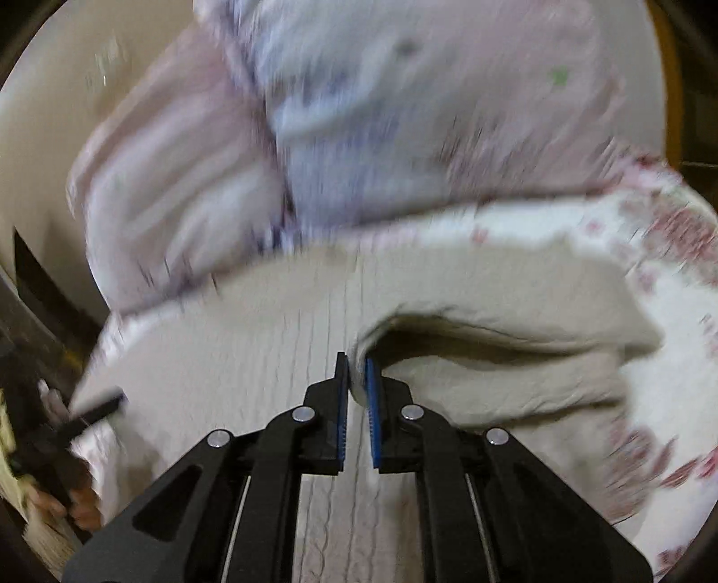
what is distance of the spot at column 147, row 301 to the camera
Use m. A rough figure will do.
0.40 m

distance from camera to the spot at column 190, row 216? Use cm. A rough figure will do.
29 cm

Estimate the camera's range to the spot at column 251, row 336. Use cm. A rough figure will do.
24 cm

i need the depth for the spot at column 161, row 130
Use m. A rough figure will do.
0.22 m

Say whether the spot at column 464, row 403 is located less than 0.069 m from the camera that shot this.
no

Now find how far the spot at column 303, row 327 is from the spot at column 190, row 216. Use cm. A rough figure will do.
21 cm

